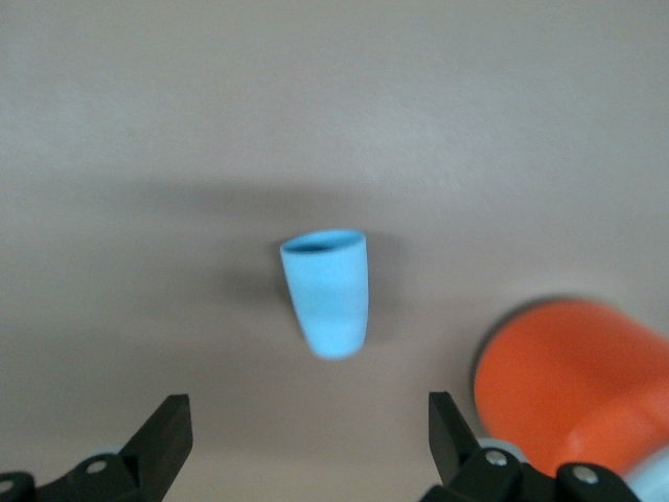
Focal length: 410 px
Query: please estimate depth for the point at (340, 82)
Result: 0.355 m.
Query: Is the point at (338, 291) or the point at (105, 471) the nearer one?
Result: The point at (105, 471).
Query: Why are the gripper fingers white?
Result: The gripper fingers are actually black.
Query: Which object, the point at (638, 465) or the point at (432, 78), has more distance to the camera?
Result: The point at (432, 78).
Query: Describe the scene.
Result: A small light blue cup rests on a plain greyish surface, with soft shadows around it. A blurry, rounded orange object is at the lower right. The black fingers of a gripper reach in from the bottom edge.
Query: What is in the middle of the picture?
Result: A light blue cup.
